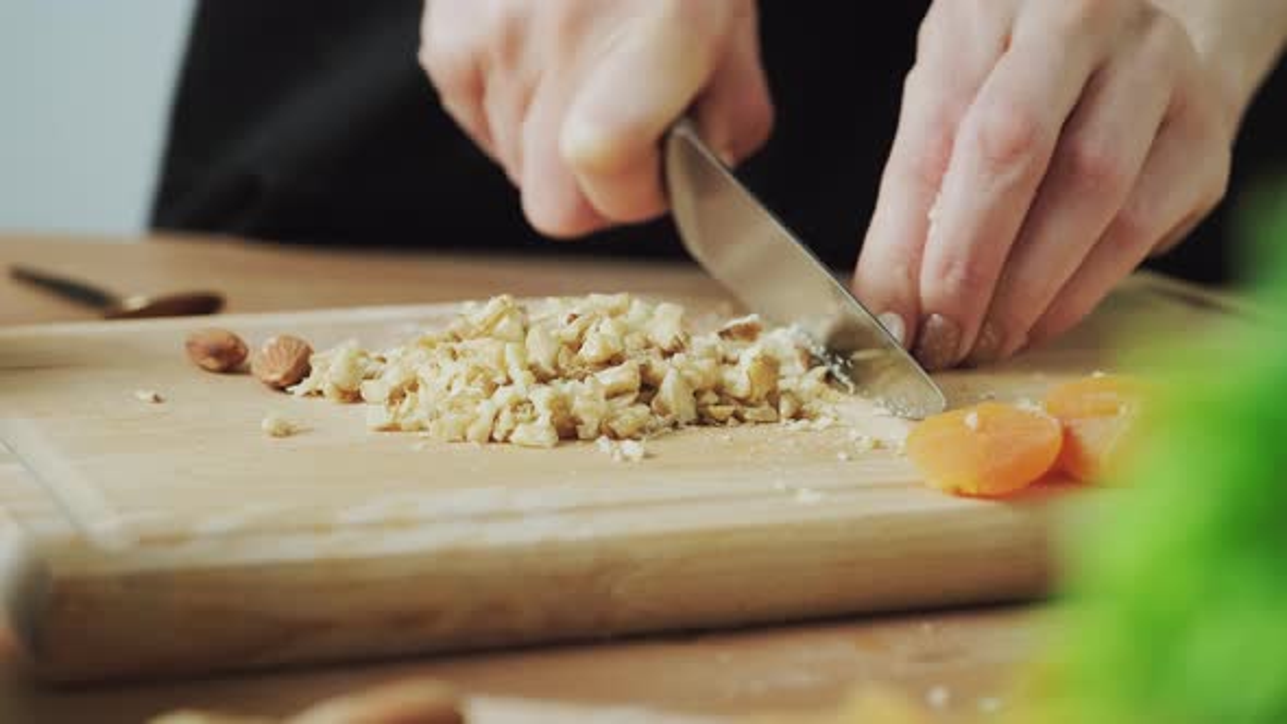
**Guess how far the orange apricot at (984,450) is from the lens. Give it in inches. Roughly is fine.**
It's roughly 23 in from the lens.

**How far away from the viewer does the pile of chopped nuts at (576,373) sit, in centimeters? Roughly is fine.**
Approximately 66 cm.

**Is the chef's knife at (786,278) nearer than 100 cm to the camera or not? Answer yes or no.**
yes

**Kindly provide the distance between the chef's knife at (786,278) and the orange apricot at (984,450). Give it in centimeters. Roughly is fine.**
Looks like 14 cm.

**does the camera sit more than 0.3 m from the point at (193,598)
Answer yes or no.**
yes

